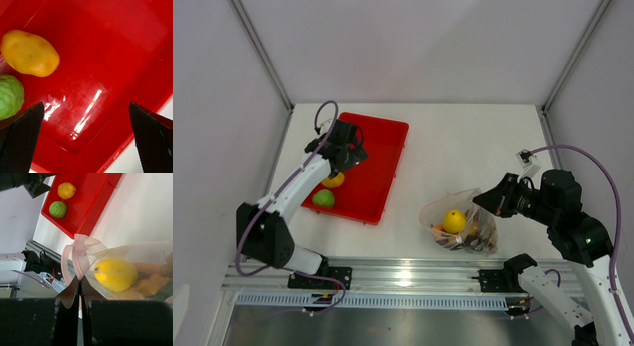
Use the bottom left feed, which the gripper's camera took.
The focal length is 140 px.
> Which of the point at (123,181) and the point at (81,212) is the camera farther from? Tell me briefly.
I'd go with the point at (81,212).
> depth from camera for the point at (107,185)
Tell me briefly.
Roughly 17.8 inches.
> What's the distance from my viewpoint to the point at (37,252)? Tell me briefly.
Approximately 30.0 inches.
